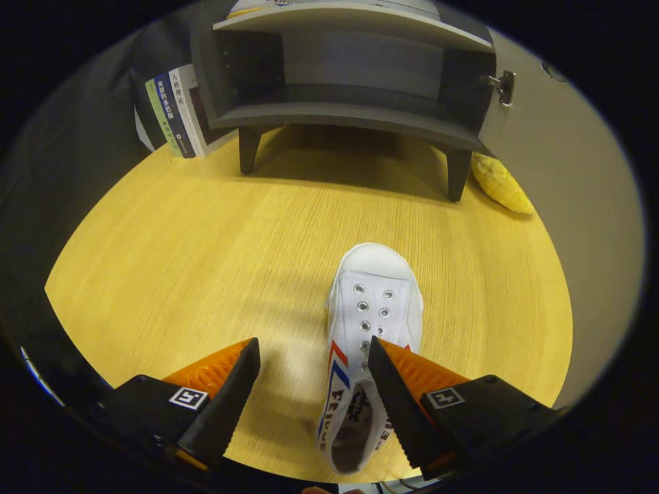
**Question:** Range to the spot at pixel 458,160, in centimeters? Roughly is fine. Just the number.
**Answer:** 26

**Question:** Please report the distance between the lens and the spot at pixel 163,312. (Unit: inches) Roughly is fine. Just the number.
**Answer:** 7

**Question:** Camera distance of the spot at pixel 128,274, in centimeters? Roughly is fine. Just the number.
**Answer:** 21

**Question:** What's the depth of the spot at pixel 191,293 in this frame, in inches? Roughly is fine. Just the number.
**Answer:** 8

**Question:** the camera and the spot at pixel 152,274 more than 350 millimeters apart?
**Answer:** no

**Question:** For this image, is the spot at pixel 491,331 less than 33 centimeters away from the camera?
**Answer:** yes

